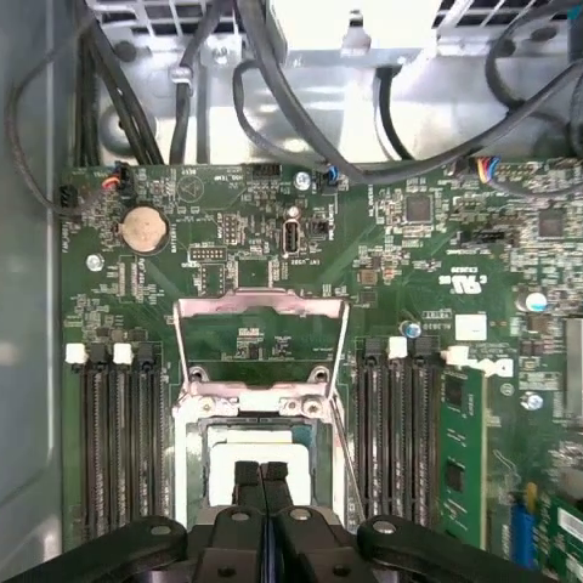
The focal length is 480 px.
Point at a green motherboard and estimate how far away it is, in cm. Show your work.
Pixel: (408, 306)
Opposite edges: (64, 359), (567, 362)
Size in pixels = sqrt((567 - 64)^2 + (362 - 359)^2) = 503 px
Actual size ≈ 21.9 cm
Distance from the camera = focal length * actual size / size in pixels = 480 * 21.9 / 503 = 20.9 cm
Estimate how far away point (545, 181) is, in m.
0.212
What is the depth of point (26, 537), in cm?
19.2
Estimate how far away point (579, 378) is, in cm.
20.2
